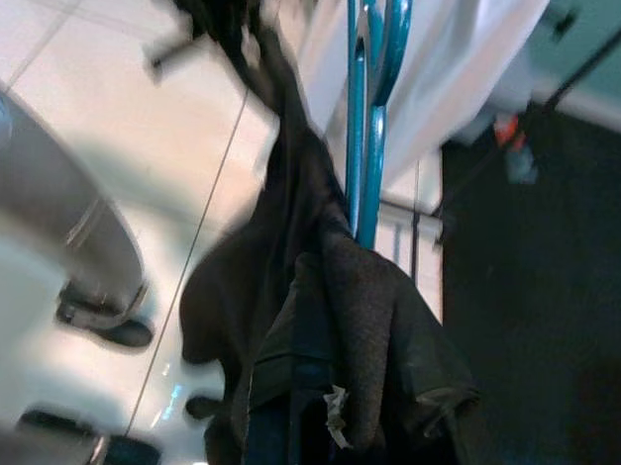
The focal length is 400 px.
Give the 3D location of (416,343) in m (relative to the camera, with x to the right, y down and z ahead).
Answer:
(0.017, 0.018, 0.066)

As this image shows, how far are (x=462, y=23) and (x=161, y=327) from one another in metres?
0.76

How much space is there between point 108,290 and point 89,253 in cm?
9.4

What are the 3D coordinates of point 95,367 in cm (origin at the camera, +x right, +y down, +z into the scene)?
(-41.2, 25.9, 77.2)

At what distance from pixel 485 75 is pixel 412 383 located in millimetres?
607

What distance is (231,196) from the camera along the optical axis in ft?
3.39

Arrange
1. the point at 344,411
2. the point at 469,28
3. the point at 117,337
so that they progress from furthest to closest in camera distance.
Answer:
the point at 117,337
the point at 469,28
the point at 344,411

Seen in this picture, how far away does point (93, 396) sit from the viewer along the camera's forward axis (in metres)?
0.75

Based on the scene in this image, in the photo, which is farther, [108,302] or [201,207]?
[201,207]

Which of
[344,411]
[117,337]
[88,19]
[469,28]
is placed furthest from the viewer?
[88,19]

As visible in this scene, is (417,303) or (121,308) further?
(121,308)

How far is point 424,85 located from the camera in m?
0.54

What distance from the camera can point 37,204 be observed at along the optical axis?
331 mm

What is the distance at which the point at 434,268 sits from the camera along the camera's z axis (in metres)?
1.02

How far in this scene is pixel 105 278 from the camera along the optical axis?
454 mm

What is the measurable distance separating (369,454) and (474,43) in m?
0.54

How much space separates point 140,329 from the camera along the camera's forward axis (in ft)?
2.60

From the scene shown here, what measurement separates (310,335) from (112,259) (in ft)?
1.42

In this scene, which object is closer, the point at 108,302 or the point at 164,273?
the point at 108,302

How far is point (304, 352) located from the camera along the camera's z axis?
2.59 inches

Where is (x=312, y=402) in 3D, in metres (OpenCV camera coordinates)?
(0.000, 0.026, 0.061)

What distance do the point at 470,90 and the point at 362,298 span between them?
1.939 ft

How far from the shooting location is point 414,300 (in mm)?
74
